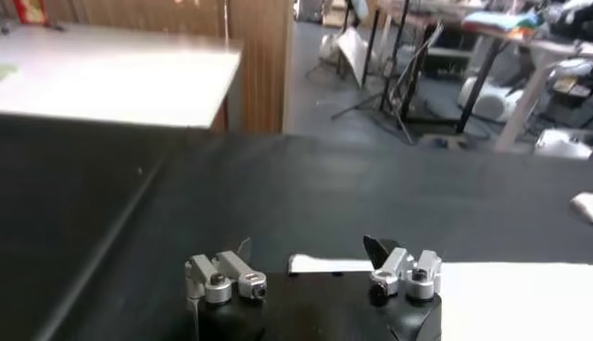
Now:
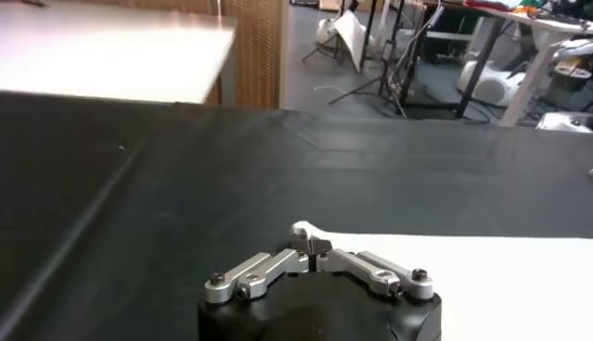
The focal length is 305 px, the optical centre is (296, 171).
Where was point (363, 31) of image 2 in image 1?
[365, 47]
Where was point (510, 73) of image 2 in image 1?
[509, 90]
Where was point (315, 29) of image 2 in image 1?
[318, 44]
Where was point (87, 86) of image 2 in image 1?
[104, 110]
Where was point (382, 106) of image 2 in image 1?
[383, 121]
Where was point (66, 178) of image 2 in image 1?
[89, 200]
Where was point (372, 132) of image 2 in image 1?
[370, 157]
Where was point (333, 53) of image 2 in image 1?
[335, 68]
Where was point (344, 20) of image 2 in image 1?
[346, 38]
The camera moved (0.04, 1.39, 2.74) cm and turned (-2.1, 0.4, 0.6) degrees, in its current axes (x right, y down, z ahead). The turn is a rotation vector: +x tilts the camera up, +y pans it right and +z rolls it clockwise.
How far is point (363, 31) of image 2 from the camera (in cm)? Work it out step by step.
In image 1: (365, 47)
Lens distortion: small
With the camera's turn undone = (365, 47) rotated by (2.1, -0.4, -0.6) degrees = (362, 33)
Shift in y = 33 - 31 = 2 px, too small to triangulate
Depth ~ 307.2 cm
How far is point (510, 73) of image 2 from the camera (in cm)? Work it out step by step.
In image 1: (509, 90)
Lens distortion: small
With the camera's turn undone = (509, 90) rotated by (2.1, -0.4, -0.6) degrees = (507, 76)
Shift in x = 507 - 510 = -3 px, too small to triangulate
Depth ~ 243.6 cm
